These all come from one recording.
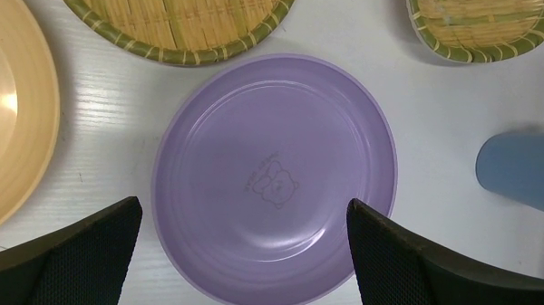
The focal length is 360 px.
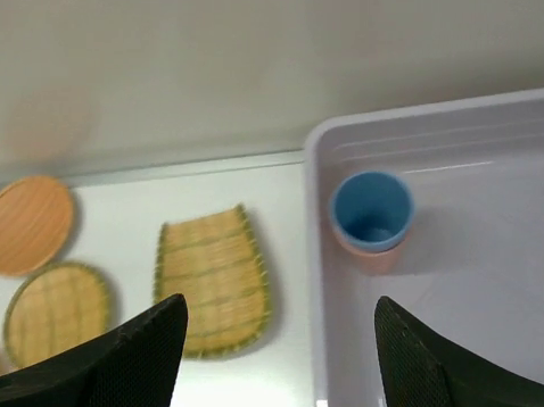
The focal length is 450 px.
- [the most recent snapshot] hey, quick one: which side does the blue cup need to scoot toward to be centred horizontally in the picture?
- Left
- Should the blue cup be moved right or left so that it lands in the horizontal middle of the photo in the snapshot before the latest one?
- Left
